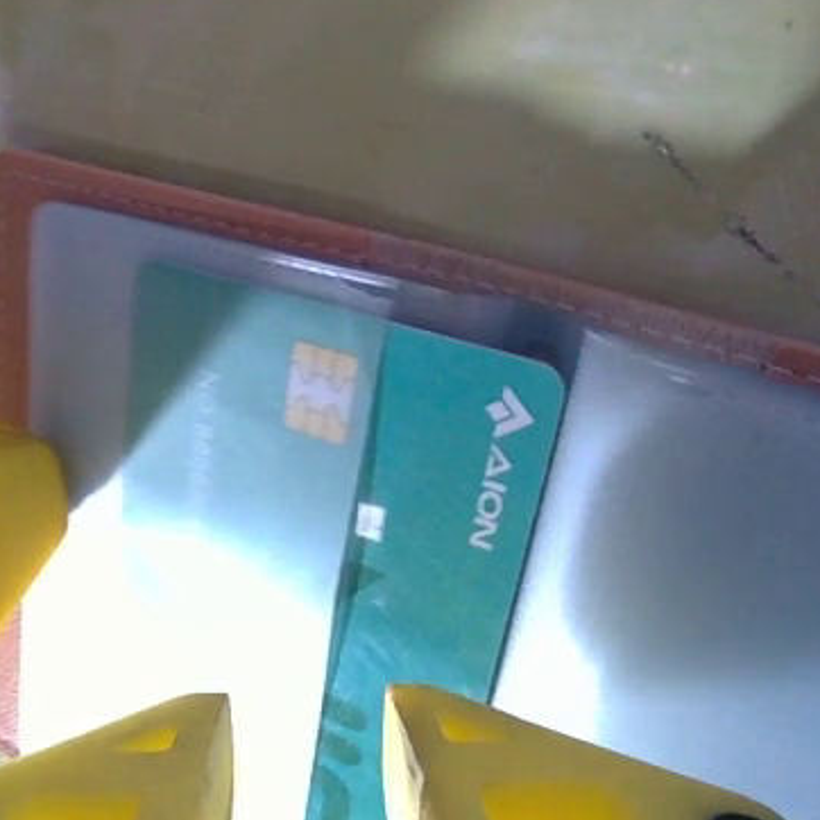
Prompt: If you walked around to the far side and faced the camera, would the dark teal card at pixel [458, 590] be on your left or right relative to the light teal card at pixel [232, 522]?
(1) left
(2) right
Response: (1) left

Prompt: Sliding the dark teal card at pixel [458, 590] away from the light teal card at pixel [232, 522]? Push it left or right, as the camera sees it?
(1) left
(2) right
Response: (2) right

